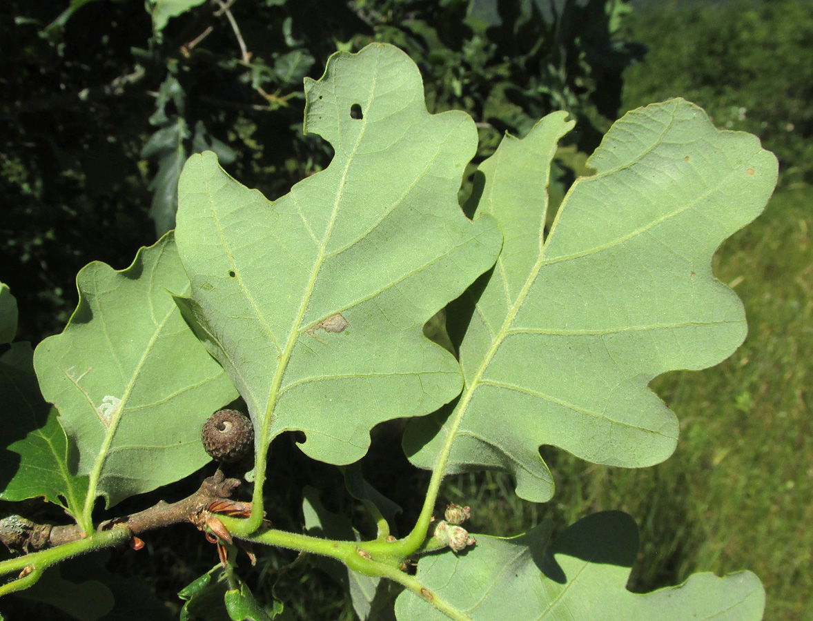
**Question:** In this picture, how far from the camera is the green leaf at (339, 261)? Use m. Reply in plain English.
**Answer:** Roughly 0.184 m from the viewpoint.

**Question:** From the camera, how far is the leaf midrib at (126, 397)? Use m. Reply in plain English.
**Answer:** It's roughly 0.191 m from the lens.

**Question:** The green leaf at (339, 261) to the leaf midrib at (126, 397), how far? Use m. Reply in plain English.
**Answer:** 0.062 m or so.

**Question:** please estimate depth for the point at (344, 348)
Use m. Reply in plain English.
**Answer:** Roughly 0.184 m from the viewpoint.

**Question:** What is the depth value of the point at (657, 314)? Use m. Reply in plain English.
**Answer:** 0.181 m.

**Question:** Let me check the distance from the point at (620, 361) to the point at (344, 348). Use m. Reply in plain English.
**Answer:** ~0.065 m

